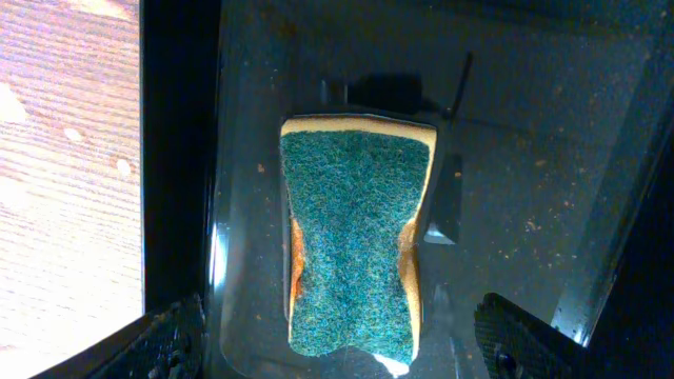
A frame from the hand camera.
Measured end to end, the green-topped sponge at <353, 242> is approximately eighty-eight millimetres.
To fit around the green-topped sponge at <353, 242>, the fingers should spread forty-five millimetres.
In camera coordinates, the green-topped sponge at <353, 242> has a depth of one hundred twenty-one millimetres.
